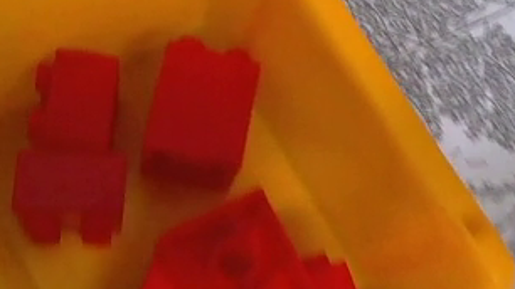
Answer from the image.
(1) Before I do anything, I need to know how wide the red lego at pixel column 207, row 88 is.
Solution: Just about 3.1 cm.
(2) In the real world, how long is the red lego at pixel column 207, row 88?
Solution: Looks like 4.6 cm.
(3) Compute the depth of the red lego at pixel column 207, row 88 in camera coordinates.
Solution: That's 21.4 cm.
